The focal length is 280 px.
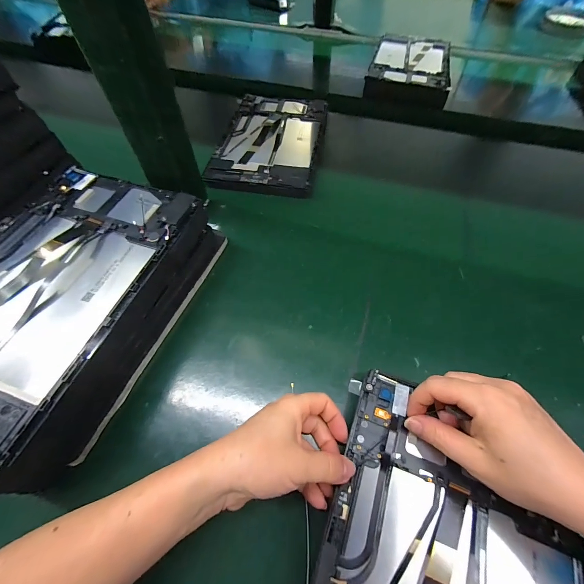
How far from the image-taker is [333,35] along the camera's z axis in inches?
28.07

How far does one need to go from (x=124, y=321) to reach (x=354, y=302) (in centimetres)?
20.5

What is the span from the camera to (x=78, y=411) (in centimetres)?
19.9

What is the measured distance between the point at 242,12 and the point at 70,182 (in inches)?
34.87

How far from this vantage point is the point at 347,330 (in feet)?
0.89

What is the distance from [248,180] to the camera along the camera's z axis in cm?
37.9

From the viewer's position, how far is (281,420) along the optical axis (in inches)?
7.02

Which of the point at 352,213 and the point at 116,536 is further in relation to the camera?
the point at 352,213

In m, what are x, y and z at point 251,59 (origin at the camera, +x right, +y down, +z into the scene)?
(-0.133, -0.786, 0.942)

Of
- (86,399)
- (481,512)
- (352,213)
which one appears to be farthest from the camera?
(352,213)

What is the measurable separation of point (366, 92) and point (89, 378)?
2.066 ft

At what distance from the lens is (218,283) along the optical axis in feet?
1.00

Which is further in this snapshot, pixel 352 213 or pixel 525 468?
pixel 352 213

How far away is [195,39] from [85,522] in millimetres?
1116

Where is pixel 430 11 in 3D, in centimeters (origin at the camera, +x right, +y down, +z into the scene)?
(34.9, -70.5, 68.7)

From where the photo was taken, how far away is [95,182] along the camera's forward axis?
11.20 inches

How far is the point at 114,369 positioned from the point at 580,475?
0.30 meters

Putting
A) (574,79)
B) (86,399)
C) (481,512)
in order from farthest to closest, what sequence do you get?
(574,79), (86,399), (481,512)

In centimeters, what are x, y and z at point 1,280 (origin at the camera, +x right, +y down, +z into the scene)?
(-22.7, -0.9, 22.4)

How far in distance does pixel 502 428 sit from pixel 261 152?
41.8 centimetres

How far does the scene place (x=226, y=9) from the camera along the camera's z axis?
80.2cm

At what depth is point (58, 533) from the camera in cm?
14.2
